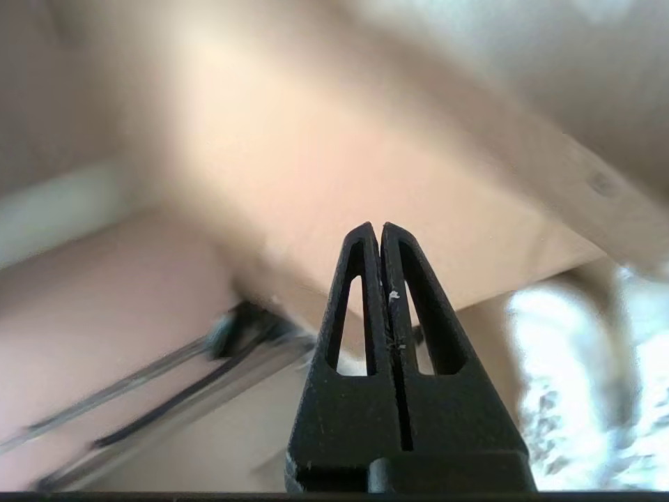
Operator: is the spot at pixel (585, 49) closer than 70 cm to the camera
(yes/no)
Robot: Yes.
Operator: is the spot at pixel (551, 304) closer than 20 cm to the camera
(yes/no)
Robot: No.
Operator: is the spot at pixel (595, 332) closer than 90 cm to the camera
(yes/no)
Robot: Yes.
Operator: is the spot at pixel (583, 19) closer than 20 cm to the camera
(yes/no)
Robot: No.
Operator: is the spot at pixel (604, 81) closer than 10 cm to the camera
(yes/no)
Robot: No.
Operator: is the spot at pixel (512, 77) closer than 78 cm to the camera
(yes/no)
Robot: Yes.
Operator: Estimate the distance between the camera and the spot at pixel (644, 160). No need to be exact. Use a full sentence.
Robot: From the viewpoint of this photo, the spot at pixel (644, 160) is 30 cm away.
